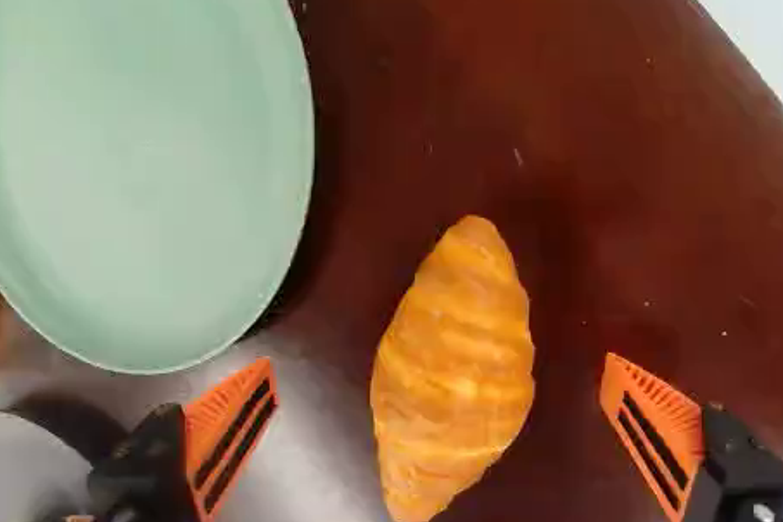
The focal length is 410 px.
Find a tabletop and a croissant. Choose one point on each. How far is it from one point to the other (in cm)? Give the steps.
Tabletop: pixel (647, 161), depth ≈ 16.3 cm
Croissant: pixel (457, 363), depth ≈ 15.4 cm
Offset in the image plane ≈ 10.9 cm
Depth offset = 16.3 − 15.4 = 0.9 cm
Distance = √(offset in the image plane² + depth offset²) = √(10.9² + 0.9²) = 10.9 cm
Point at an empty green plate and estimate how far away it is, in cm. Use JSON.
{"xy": [127, 111], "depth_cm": 21.4}
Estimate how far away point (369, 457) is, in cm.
22.2
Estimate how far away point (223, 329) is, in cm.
21.3
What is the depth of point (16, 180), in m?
0.24
